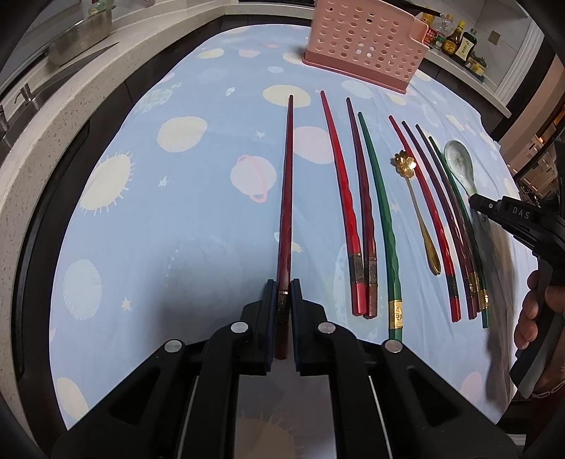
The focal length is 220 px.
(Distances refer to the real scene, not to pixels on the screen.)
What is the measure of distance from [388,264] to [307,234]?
2.46 inches

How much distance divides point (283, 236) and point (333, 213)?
0.041 metres

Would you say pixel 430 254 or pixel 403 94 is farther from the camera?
pixel 403 94

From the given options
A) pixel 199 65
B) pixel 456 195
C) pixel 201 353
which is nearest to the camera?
pixel 201 353

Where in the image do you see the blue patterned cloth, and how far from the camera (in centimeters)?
(176, 219), 13.7 centimeters

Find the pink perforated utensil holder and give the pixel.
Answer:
(367, 46)

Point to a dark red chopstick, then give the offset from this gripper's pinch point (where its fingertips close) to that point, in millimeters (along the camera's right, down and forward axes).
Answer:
(287, 197), offset (3, -57, 21)

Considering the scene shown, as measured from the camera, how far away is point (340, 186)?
161 mm

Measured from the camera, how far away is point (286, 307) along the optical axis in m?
0.119

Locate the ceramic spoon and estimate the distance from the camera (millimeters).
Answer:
(458, 161), 214 millimeters

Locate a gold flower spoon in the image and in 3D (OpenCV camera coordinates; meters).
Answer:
(405, 165), at (0.115, -0.059, 0.174)

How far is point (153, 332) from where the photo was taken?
0.104 meters

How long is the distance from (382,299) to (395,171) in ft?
0.398

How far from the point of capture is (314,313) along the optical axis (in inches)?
3.39

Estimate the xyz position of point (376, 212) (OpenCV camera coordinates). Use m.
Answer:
(0.073, -0.013, 0.158)

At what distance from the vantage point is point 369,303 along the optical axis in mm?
123

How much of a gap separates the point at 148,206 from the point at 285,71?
0.804 ft

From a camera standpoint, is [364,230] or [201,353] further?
[364,230]

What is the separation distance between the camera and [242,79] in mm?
218

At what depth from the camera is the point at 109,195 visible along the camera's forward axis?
13.8 cm

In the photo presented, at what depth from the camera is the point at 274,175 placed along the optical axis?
160 mm

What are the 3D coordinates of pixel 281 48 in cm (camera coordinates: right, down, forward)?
(-0.3, -31.4, 28.2)
